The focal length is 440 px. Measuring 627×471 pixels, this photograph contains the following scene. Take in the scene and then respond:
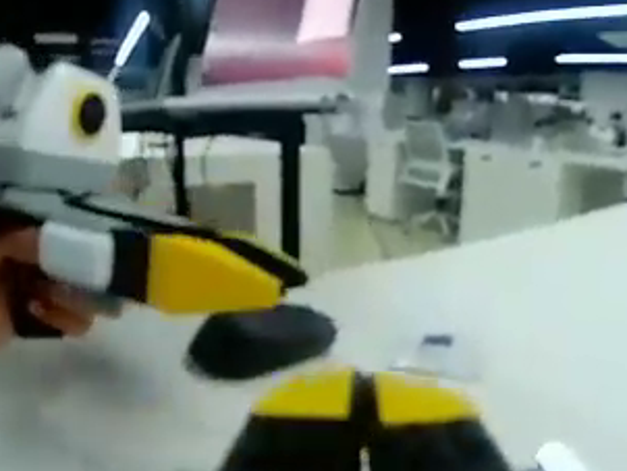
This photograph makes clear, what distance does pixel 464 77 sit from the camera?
4881mm

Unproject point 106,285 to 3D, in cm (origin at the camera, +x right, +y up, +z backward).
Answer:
(-8.7, -2.3, -16.8)

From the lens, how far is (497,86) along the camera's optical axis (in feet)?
15.629

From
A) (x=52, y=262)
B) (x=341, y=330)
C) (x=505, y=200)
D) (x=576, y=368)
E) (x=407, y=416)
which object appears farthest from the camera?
(x=505, y=200)

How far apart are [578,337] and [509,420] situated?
131 millimetres

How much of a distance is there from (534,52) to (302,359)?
18.004ft

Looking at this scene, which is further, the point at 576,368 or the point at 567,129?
the point at 567,129

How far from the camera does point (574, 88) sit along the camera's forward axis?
4.325 meters

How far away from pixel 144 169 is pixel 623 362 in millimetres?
1687

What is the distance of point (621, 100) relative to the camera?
159.74 inches

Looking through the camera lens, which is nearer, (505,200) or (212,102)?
(212,102)

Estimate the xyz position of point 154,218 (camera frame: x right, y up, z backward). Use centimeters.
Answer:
(-8.3, 0.7, -21.6)

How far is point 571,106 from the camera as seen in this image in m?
4.220

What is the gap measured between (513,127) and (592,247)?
15.217 ft

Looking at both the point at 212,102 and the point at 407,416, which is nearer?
the point at 407,416

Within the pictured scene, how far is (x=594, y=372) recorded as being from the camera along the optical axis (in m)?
0.247

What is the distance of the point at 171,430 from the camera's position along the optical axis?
8.50 inches

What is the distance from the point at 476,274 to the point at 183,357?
318mm

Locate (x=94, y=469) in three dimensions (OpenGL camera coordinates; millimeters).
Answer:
(-112, -120, -176)

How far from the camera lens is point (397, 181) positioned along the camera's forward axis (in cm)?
358.9

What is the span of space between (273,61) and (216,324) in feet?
1.404

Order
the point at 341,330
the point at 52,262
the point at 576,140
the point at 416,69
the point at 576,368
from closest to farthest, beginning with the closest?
the point at 52,262 → the point at 576,368 → the point at 341,330 → the point at 576,140 → the point at 416,69

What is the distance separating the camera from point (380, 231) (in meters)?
3.500
